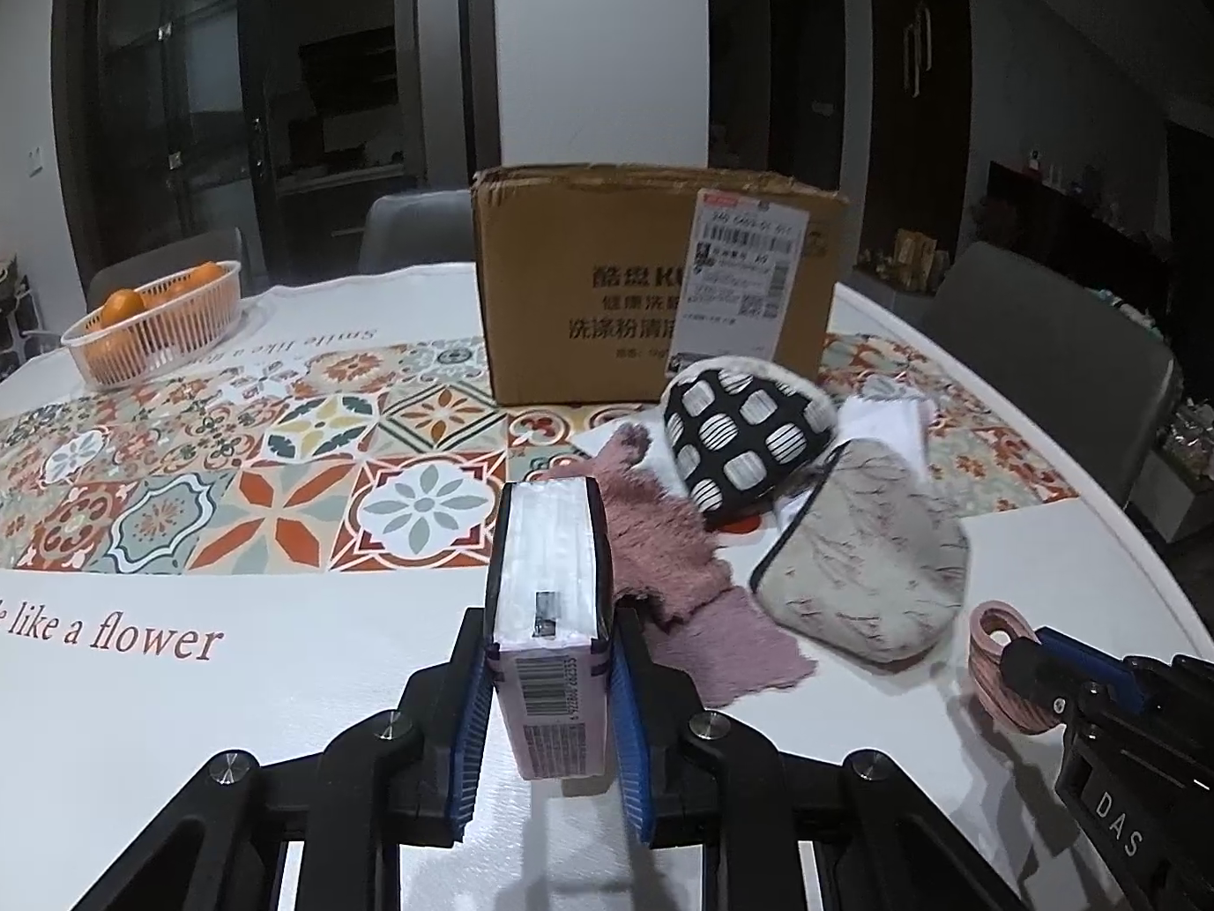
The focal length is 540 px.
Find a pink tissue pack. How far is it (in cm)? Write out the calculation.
Position in the image: (552, 567)
Edge pixels: (489, 631), (610, 628)
Apparent size = sqrt((610 - 489)^2 + (631 - 628)^2) = 121 px
Physical size: about 2.3 cm
Depth = focal length * physical size / apparent size = 540 * 2.3 / 121 = 10.3 cm
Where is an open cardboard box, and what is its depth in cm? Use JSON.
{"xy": [644, 302], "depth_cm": 31.6}
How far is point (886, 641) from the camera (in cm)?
17.3
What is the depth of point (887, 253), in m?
2.07
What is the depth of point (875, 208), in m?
2.00
